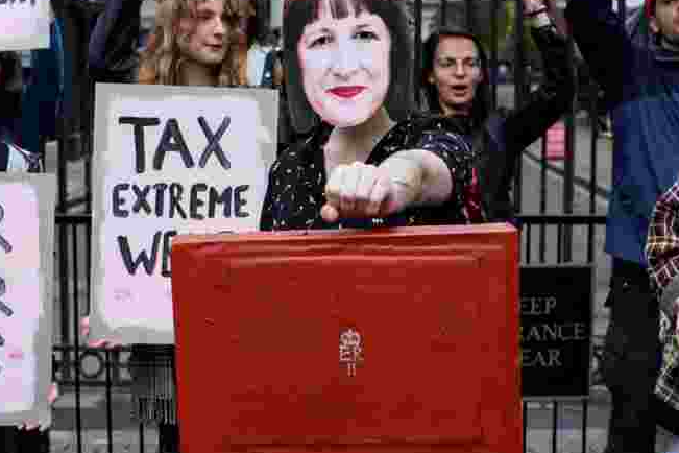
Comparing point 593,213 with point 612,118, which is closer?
point 612,118

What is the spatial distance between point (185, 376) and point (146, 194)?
74.6 inches

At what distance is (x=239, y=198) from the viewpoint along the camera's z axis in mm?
4237

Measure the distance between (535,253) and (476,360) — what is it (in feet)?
30.1

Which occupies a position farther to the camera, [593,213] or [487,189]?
[593,213]

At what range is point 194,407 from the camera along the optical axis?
242 centimetres

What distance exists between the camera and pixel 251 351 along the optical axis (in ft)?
7.90

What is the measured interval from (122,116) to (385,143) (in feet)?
5.90

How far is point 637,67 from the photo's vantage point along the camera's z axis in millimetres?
4881

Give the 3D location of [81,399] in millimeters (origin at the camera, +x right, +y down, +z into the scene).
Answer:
(-1483, 994, 8158)

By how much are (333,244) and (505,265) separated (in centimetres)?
29

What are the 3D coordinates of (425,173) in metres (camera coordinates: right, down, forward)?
(0.15, -0.09, 2.47)

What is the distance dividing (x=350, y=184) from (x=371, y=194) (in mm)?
38

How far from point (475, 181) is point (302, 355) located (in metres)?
0.49

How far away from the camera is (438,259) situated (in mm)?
2367

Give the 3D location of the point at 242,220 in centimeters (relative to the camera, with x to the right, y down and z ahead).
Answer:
(-29, -2, 424)

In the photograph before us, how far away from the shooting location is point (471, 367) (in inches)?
94.8

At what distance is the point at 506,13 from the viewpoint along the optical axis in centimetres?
1395

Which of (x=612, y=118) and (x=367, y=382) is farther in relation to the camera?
(x=612, y=118)

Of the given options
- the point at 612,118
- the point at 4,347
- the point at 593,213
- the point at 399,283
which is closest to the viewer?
the point at 399,283

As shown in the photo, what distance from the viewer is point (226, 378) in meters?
2.42

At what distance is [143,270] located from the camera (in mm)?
4243

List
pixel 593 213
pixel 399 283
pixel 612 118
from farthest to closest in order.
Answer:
pixel 593 213
pixel 612 118
pixel 399 283
